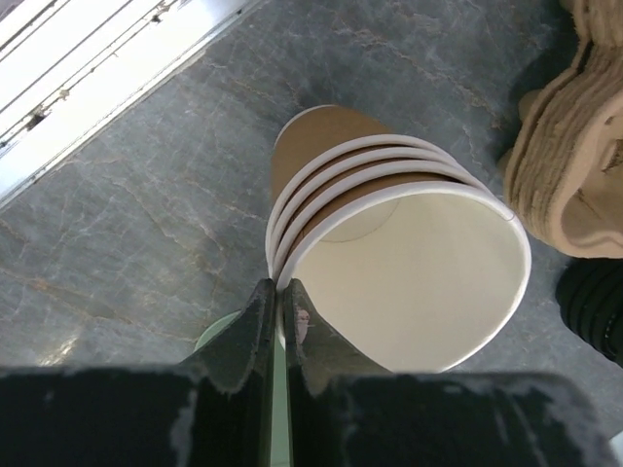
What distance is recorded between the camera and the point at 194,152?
10.55 inches

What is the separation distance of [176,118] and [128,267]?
115mm

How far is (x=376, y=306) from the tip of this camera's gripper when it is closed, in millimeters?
57

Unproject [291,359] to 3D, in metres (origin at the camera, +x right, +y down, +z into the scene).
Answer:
(-0.004, 0.024, 0.080)

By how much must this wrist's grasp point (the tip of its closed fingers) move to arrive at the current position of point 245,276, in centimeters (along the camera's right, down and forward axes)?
(-3.9, 1.4, 17.1)

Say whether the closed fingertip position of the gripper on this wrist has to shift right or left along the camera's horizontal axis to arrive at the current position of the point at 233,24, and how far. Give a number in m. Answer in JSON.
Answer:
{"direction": "left", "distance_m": 0.034}

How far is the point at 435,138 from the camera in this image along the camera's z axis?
29.7cm

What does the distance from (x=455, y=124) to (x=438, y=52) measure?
0.165 feet

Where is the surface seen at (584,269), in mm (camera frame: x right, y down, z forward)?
(226, 30, 362)

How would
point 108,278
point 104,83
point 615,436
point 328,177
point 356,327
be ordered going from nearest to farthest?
1. point 328,177
2. point 356,327
3. point 104,83
4. point 108,278
5. point 615,436

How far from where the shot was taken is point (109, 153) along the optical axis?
25.7 cm

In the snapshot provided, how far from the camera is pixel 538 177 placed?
0.807 feet

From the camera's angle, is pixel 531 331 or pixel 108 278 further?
pixel 531 331

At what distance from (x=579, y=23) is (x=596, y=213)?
11.4cm

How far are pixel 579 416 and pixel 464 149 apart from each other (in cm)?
29.6

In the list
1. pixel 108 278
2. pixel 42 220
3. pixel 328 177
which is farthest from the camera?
pixel 108 278

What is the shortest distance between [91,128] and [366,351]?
0.692 feet

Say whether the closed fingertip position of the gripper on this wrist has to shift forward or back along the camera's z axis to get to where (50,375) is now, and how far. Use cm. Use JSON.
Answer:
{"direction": "back", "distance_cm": 11.6}

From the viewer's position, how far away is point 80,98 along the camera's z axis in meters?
0.248

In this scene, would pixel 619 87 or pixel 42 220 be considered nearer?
pixel 619 87

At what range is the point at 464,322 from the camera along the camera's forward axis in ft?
0.552

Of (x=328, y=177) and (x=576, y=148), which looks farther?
(x=576, y=148)

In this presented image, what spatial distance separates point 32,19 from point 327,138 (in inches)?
7.58

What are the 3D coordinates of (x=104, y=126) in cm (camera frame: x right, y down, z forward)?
(-12.8, -6.6, 25.2)

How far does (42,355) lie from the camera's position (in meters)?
0.317

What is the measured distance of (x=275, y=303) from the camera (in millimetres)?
126

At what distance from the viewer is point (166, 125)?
0.256m
